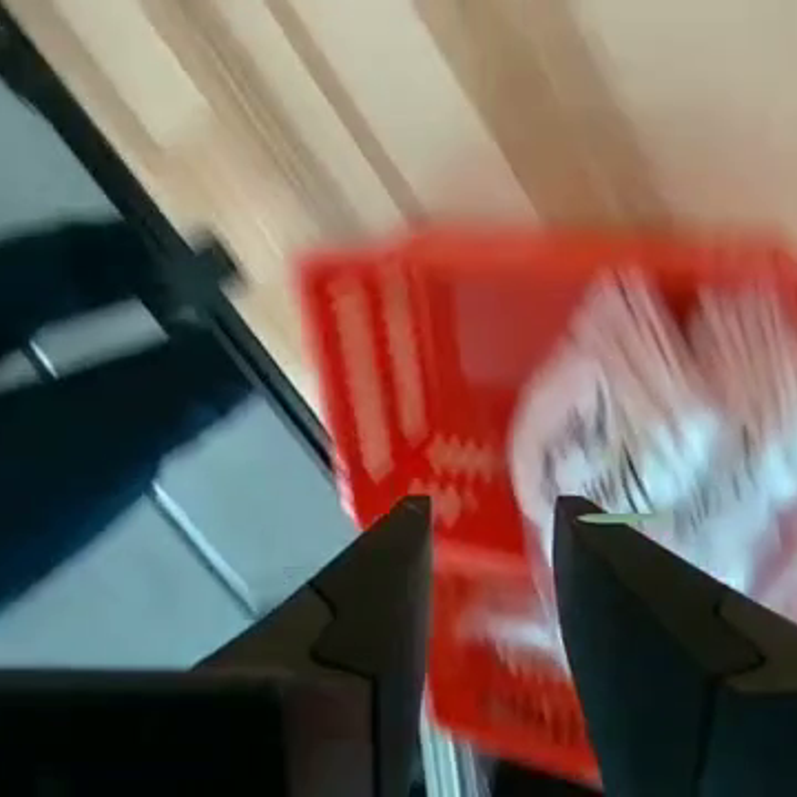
### How far forward must the end effector still travel before its fingertips draw level with the red basket at 441,306 (mm)?
167 mm

### Which way, and how far, should the hand shift sideways to be centered on the red basket at 441,306 (mm)?
left by 5 mm

